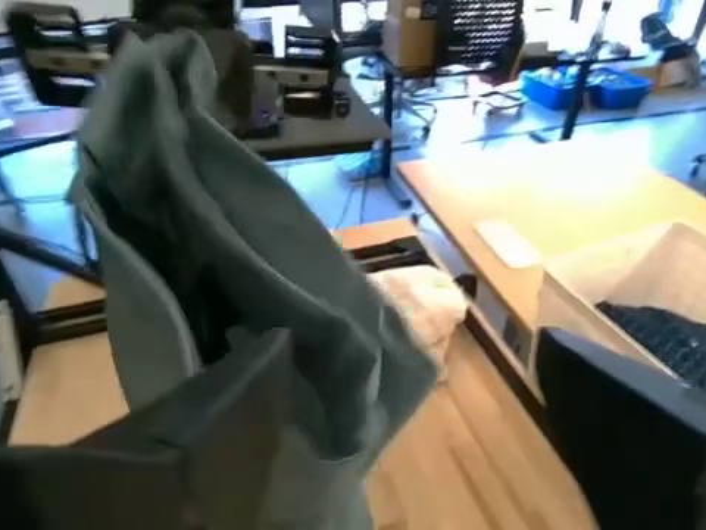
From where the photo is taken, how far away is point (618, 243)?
0.694 metres

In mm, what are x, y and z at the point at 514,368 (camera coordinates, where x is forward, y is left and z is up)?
(763, -262, -168)

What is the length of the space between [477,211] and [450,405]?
603 millimetres

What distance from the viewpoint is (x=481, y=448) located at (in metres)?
0.668

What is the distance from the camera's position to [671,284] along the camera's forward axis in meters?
0.757

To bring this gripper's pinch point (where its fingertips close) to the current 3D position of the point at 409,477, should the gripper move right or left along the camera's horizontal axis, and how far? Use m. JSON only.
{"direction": "right", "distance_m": 0.061}

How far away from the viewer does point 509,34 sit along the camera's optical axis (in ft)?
7.611

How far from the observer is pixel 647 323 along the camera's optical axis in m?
0.638

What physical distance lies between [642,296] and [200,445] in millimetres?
879

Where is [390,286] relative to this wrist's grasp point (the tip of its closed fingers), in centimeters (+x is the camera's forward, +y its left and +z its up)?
(71.9, -5.0, -1.8)

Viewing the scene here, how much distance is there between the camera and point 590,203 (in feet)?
4.002

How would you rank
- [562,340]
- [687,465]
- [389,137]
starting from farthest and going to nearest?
[389,137], [562,340], [687,465]

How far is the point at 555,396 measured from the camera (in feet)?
0.308

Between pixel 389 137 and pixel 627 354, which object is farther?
pixel 389 137

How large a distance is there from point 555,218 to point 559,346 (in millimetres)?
1173

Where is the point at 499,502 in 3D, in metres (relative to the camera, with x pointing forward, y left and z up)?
(0.605, -0.189, -0.307)

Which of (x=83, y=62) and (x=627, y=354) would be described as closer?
(x=83, y=62)

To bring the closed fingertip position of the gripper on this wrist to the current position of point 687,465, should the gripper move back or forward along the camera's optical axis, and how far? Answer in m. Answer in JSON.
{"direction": "back", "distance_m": 0.049}

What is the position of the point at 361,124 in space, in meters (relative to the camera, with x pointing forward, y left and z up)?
(1.265, -0.023, 0.372)

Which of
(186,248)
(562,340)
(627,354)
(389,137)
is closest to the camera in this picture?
(562,340)

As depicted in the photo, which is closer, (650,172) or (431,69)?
(650,172)

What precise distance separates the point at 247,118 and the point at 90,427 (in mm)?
605

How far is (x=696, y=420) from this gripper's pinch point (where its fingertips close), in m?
0.056

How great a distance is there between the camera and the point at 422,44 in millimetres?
2323

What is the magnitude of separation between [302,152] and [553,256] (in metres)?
0.640

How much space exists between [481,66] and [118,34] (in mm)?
2425

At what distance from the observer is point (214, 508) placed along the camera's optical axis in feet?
0.221
